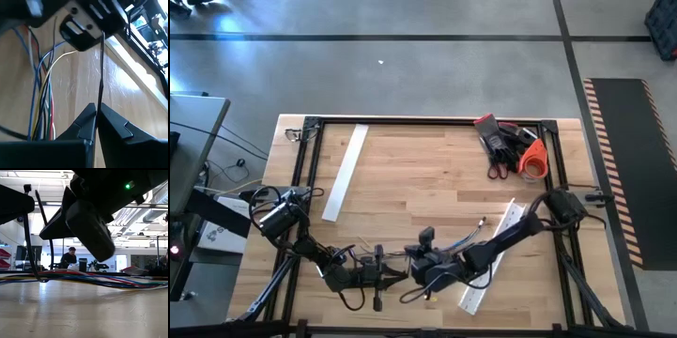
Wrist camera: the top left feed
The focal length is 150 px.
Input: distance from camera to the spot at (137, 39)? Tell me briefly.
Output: Around 0.559 m.
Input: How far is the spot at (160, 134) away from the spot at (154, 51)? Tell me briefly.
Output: Close to 0.371 m.
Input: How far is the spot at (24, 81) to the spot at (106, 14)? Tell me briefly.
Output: My estimate is 0.111 m.
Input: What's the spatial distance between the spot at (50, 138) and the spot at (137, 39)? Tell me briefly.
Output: Looks like 0.511 m.
